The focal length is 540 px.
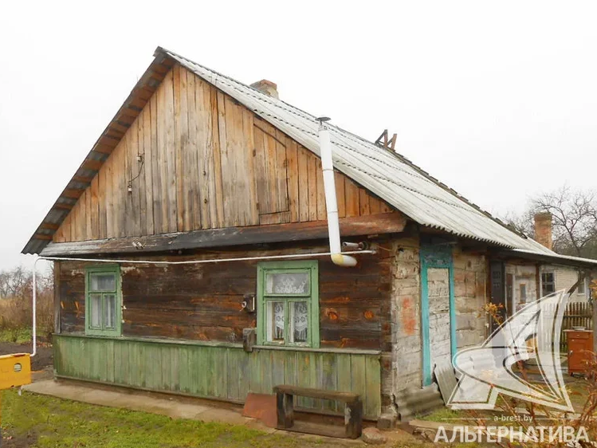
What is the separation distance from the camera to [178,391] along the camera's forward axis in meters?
9.37

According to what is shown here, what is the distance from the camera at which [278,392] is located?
757cm

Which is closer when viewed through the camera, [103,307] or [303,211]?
[303,211]

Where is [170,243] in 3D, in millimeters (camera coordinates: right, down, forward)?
(-2235, 340, 9403)

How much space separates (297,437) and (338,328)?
156 cm

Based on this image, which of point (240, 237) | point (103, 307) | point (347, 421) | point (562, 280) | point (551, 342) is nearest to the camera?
point (347, 421)

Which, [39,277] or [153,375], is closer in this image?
[153,375]

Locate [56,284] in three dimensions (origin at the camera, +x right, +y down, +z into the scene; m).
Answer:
(-5.21, 1.29, 11.58)

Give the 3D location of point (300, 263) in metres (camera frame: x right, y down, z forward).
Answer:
(0.04, 0.59, 8.13)

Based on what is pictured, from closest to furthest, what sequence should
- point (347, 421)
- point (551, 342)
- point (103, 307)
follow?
point (347, 421), point (103, 307), point (551, 342)

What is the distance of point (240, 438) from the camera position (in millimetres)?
7189

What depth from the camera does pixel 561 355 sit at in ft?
45.6

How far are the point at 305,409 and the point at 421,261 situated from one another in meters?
2.75

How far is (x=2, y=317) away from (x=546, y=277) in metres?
22.0

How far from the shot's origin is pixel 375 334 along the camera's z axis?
7.38 m

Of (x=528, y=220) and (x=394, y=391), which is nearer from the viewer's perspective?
(x=394, y=391)

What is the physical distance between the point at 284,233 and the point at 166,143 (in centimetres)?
332

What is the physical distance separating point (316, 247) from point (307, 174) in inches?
43.0

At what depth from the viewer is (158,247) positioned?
31.3 feet

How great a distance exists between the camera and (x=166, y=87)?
9.96m

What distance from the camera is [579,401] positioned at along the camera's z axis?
8.97 meters

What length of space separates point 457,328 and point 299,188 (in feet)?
12.9

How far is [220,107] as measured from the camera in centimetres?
915
